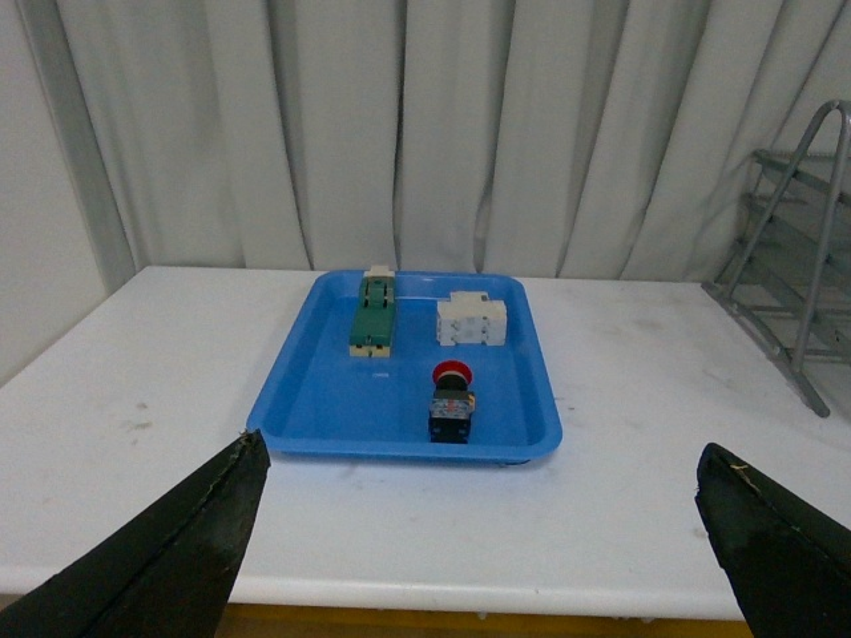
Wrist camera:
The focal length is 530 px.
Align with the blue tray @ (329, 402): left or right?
left
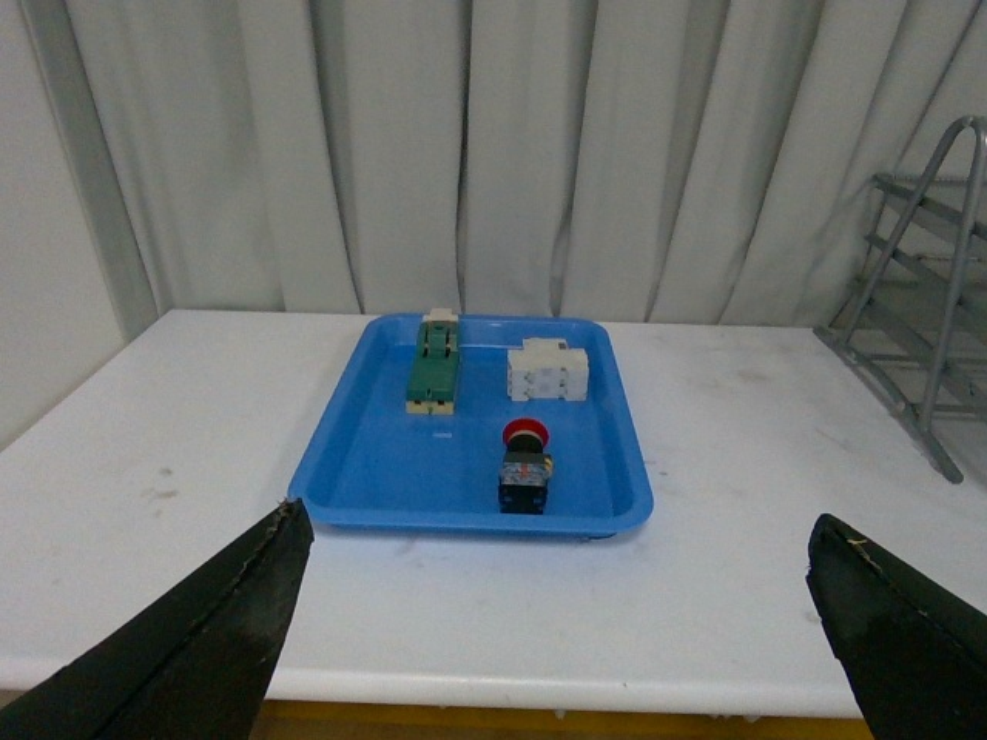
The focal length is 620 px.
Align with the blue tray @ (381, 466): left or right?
left
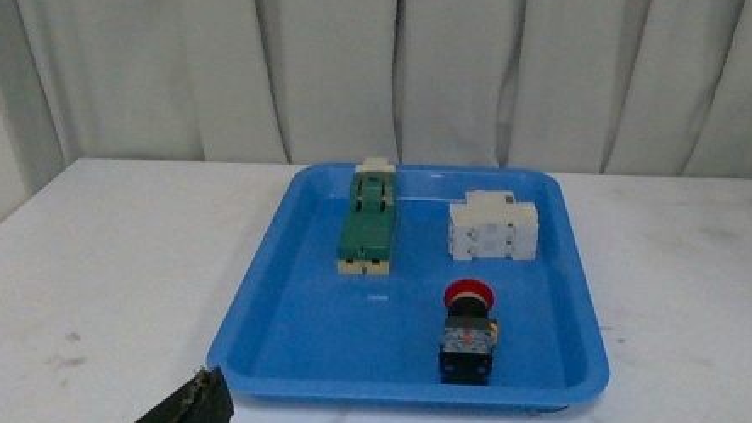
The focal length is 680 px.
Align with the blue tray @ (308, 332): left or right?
left
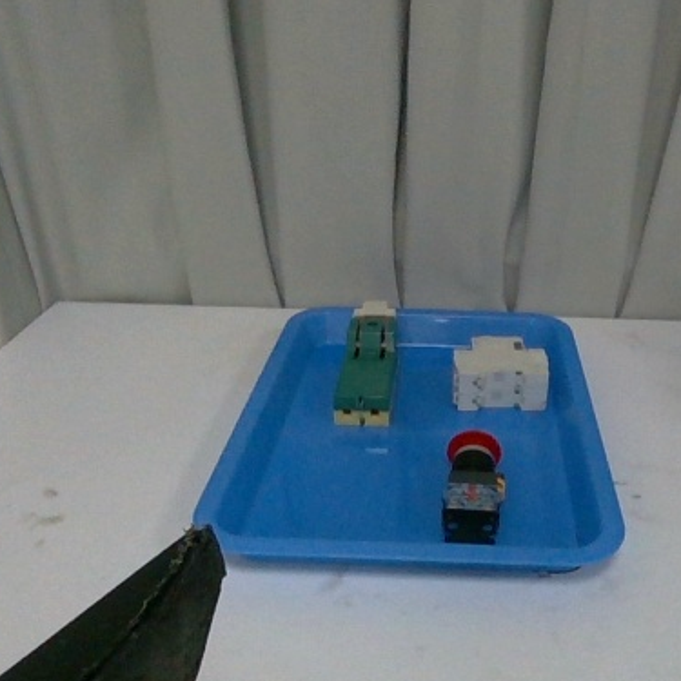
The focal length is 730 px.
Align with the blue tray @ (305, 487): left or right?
left
